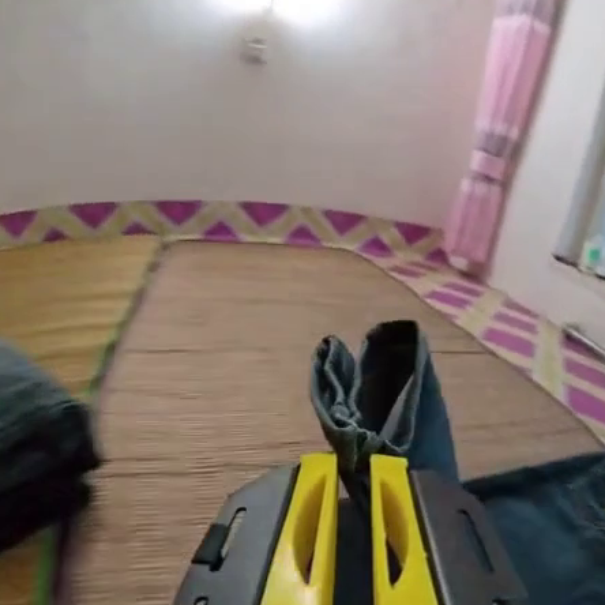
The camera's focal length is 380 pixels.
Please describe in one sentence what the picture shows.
A gripper with yellow fingers is positioned at a piece of blue denim clothing above woven mats, in a room with pale walls and a pink curtain.
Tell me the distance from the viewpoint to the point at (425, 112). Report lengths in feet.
6.6 ft
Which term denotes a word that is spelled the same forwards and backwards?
A palindrome
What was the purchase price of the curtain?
The price of the curtain cannot be determined from the photo.
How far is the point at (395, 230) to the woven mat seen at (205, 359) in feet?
5.6 ft
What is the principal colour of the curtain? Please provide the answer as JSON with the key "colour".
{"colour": "pink"}
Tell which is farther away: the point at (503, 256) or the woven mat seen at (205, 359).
the point at (503, 256)
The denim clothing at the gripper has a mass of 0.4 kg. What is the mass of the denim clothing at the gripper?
0.4 kg
